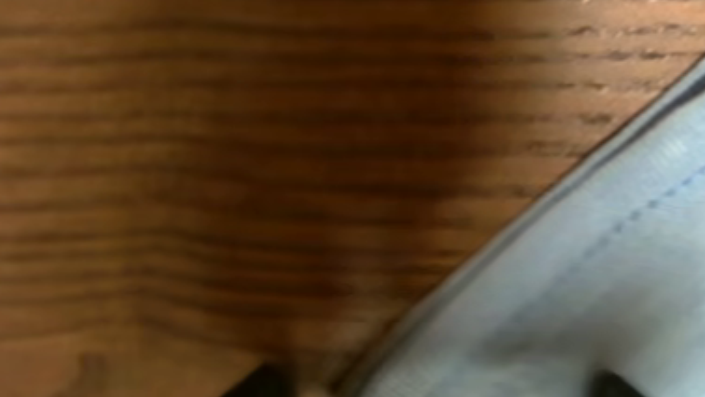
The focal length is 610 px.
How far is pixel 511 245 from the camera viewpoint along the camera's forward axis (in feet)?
0.290

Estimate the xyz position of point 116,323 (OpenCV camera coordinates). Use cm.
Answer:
(-3.8, 2.0, 10.6)

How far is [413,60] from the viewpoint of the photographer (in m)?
0.083

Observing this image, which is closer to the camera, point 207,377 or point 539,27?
point 539,27

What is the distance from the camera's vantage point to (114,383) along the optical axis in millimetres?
110

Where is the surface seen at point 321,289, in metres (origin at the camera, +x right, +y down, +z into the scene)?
(-0.004, 0.014, 0.097)

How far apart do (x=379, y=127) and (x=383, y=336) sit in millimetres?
34

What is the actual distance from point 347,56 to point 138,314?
0.055m

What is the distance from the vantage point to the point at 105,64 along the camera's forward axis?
3.61 inches

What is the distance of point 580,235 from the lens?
8.6cm

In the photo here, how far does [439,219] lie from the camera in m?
0.089

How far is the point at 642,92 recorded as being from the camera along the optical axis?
7.8 cm

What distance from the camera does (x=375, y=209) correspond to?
0.091 meters

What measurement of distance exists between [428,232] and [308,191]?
0.061 ft

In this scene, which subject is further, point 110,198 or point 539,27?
point 110,198

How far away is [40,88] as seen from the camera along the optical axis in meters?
0.095

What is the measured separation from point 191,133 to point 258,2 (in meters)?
0.022

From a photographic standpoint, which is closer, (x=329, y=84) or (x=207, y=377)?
(x=329, y=84)

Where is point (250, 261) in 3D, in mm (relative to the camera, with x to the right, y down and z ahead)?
(-15, 10, 98)

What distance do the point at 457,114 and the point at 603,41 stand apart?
0.022 m
